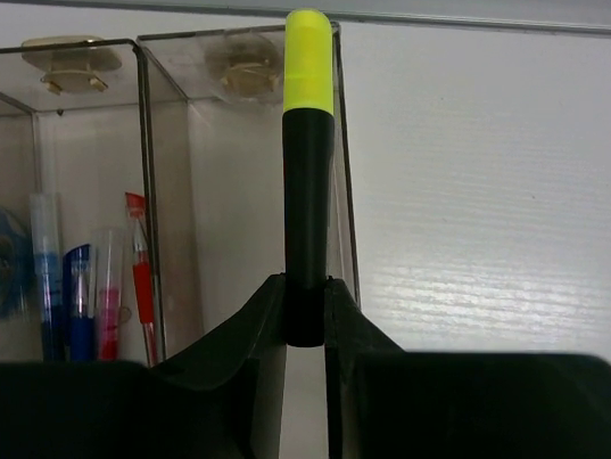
Q: Work out how far the surface at (480, 16) is from the camera's viewpoint. Tell me briefly.
A: About 0.236 meters from the camera.
Q: Now find how far the surface at (42, 80) is from the surface at (65, 278). Tell me briefly.
A: Somewhere around 0.094 meters.
Q: how far away is the surface at (113, 325) from the camera in this shot
Answer in a sentence.
A: That's 0.226 meters.
Q: Report the depth value at the surface at (207, 149). Answer in a sentence.
A: Its depth is about 0.236 meters.
Q: i need the depth for the surface at (65, 278)
Answer in a sentence.
A: I'd say 0.227 meters.
Q: Estimate depth: the surface at (51, 149). Answer in a sentence.
A: The surface at (51, 149) sits about 0.238 meters away.
Q: please estimate depth for the surface at (473, 219)
Tell me briefly.
A: 0.230 meters or so.
